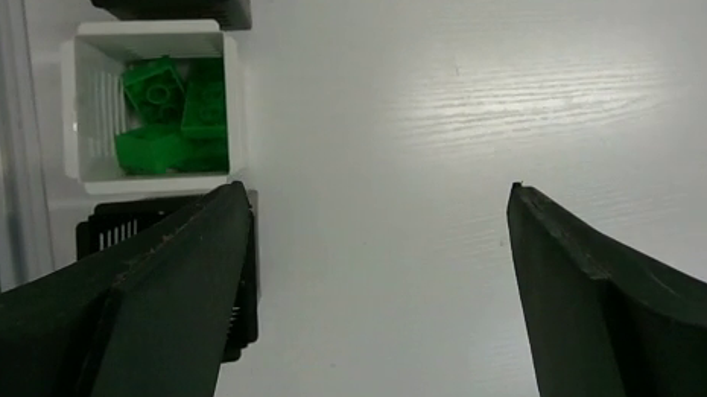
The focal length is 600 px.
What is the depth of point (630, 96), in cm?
45.4
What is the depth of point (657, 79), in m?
0.459
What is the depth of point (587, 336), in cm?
8.9
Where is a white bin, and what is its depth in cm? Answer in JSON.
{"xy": [101, 49], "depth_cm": 32.5}
